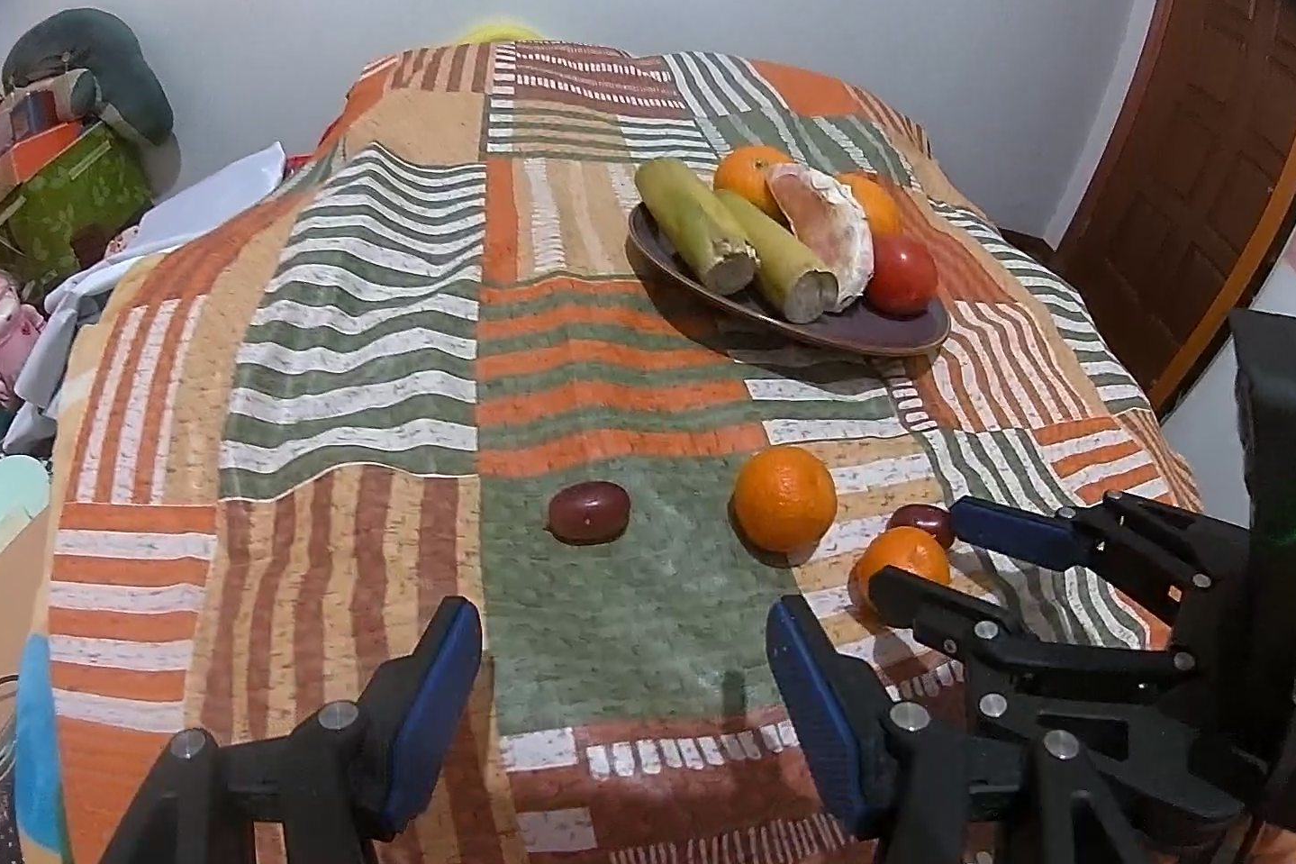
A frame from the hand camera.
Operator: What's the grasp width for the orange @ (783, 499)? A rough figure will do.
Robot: 4 cm
